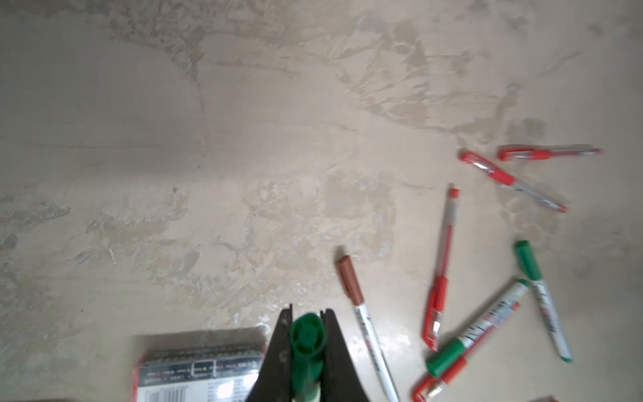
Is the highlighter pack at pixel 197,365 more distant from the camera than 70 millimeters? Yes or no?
yes
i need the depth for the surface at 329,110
217 millimeters
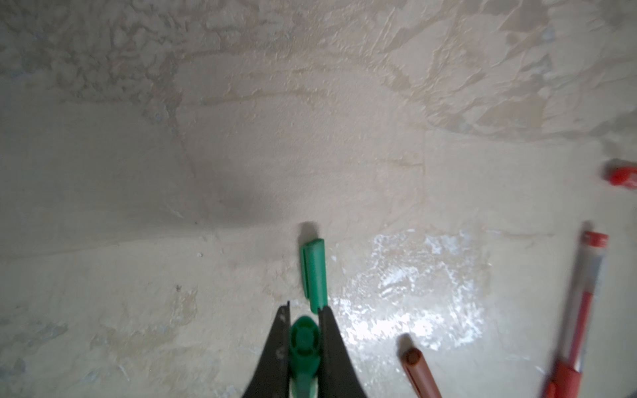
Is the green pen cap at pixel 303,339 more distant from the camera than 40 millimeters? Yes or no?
yes
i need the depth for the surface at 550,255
148 millimeters
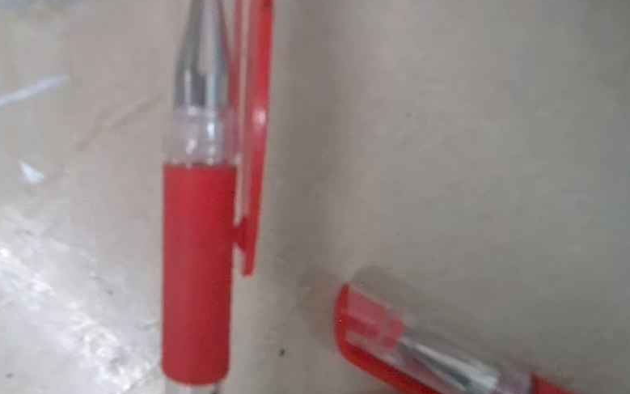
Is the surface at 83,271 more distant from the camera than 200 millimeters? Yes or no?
no
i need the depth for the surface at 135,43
101 millimeters
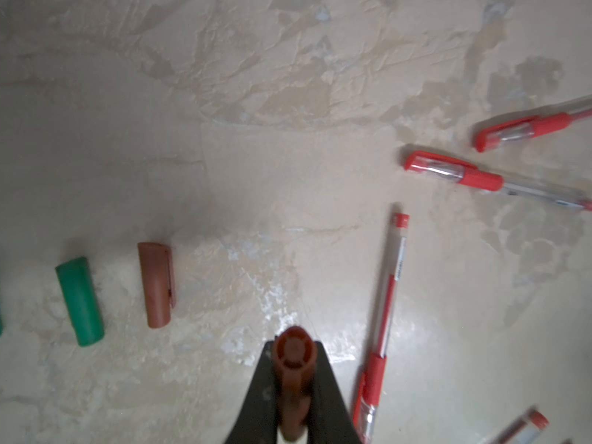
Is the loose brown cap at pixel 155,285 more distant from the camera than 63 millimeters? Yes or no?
yes
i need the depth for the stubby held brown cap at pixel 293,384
71 millimeters
